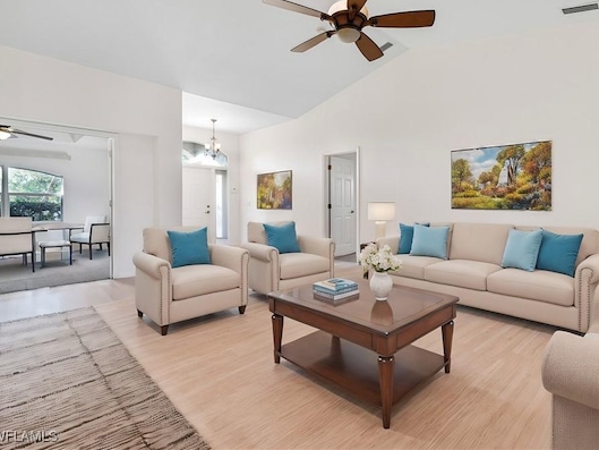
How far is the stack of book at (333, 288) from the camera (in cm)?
238.9
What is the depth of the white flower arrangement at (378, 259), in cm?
223.2
